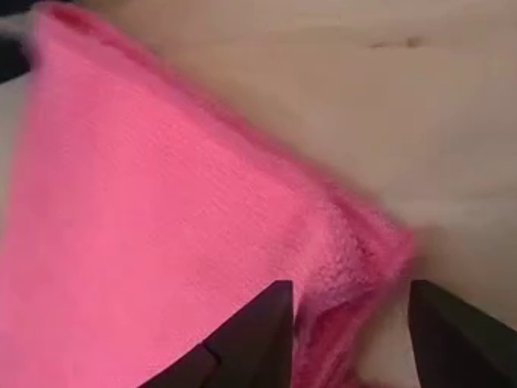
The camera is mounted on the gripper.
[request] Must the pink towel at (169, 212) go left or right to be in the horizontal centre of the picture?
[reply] right
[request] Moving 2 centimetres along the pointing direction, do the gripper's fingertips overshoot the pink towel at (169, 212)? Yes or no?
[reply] no
